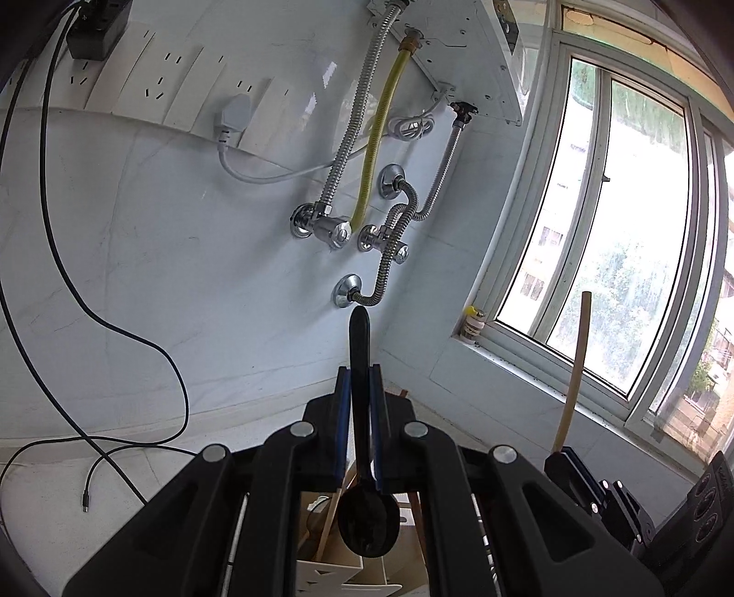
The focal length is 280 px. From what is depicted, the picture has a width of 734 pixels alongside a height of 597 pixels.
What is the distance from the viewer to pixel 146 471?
24.5cm

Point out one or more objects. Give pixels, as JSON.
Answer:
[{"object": "white table", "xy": [46, 515]}]

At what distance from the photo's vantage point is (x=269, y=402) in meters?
0.474

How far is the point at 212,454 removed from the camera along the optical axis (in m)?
0.063

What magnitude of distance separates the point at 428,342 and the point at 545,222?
0.425m

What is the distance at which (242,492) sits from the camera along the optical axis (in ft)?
0.206

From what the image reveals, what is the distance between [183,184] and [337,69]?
0.234m

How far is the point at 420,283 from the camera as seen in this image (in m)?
0.657

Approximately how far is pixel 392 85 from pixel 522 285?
1.767ft

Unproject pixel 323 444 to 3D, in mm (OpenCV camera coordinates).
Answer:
(-11, 40, 75)

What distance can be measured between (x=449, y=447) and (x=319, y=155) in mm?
349

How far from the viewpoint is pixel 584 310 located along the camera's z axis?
0.430 feet

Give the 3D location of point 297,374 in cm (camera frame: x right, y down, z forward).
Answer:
(-12.4, 12.4, 50.9)

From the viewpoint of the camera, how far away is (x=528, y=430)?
0.507 metres

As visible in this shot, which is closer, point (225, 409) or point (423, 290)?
point (225, 409)

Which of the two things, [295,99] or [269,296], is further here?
[269,296]

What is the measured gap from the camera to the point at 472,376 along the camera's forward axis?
588 mm

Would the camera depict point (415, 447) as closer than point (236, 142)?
Yes
